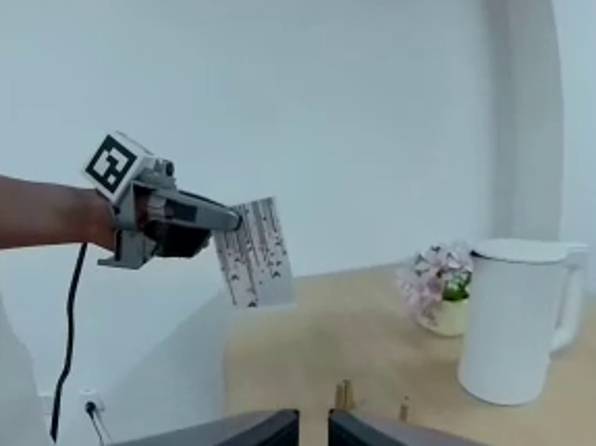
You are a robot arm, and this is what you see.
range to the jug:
360 mm
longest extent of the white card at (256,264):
123 mm
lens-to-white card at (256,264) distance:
371 mm
